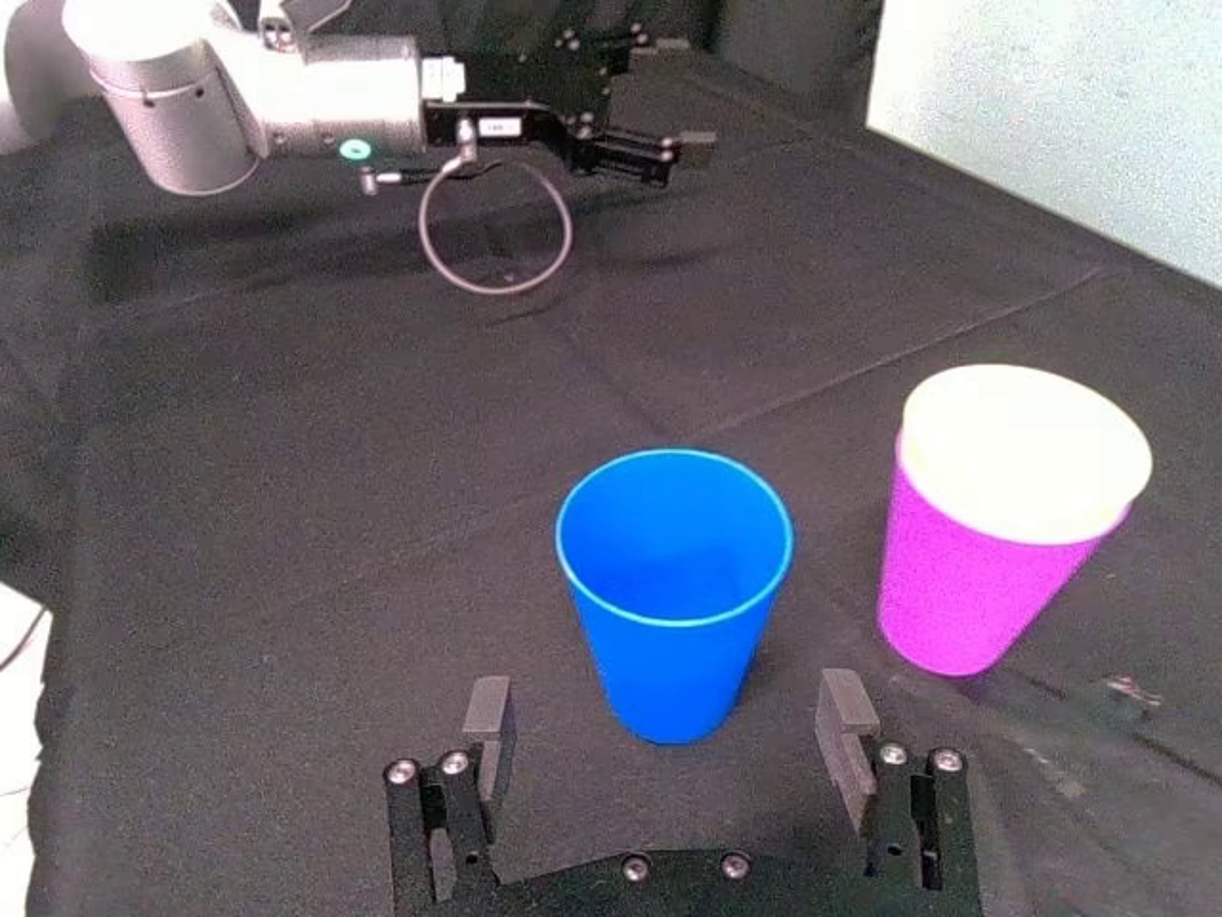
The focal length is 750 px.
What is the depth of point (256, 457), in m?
0.353
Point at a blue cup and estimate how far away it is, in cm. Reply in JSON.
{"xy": [673, 535], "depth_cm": 24.6}
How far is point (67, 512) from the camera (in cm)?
33.0
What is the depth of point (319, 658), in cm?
27.4
